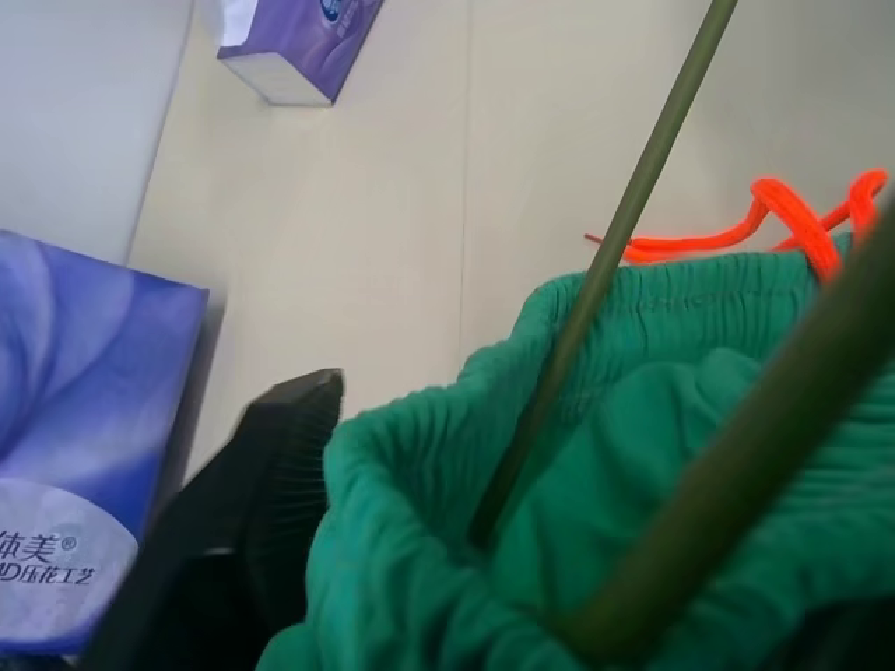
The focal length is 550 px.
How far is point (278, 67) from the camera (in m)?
0.395
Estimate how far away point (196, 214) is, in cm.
48.0
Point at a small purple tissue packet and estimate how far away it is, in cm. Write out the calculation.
Position in the image: (297, 56)
Edges: (218, 53), (357, 53)
Apparent size = 357 - 218 = 139 px
Real size ≈ 10.6 cm
Distance = focal length * real size / apparent size = 550 * 10.6 / 139 = 41.9 cm
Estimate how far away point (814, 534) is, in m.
0.082
